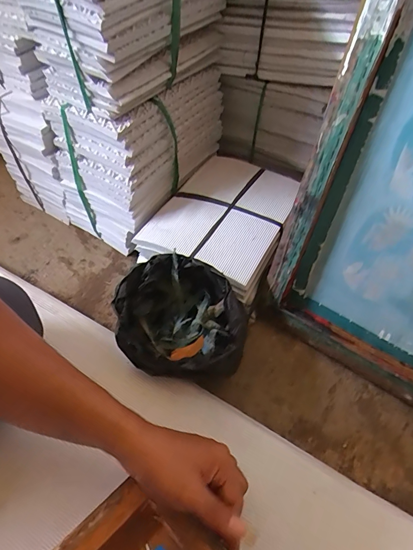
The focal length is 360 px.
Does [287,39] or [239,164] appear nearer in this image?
[287,39]

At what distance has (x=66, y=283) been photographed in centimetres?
61.0

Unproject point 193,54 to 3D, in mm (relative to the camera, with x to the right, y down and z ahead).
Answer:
(-20, -349, 571)

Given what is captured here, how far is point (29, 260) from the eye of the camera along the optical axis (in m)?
0.642

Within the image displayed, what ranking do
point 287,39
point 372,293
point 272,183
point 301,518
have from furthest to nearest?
point 272,183 → point 287,39 → point 372,293 → point 301,518

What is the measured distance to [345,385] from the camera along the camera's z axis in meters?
0.492

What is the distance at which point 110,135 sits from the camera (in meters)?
0.504

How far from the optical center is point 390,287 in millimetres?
459

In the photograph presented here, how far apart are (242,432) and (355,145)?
39.4cm

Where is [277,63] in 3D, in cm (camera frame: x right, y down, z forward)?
(11.8, -35.0, 59.6)

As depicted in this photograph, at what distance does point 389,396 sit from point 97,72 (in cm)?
56.8

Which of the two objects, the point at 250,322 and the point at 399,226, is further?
the point at 250,322

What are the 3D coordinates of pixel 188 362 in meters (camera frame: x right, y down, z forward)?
(-0.021, 0.106, 0.435)

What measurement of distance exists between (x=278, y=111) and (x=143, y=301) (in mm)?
447

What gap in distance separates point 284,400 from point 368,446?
0.369ft

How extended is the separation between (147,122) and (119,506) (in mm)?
485

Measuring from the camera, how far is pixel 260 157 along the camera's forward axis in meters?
0.748

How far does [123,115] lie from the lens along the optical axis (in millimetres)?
511

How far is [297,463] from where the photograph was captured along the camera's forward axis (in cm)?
41.8

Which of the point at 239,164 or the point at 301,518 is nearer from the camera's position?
the point at 301,518

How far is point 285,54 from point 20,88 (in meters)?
0.414

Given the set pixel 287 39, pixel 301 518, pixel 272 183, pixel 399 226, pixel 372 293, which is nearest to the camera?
pixel 301 518

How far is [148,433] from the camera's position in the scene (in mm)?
341
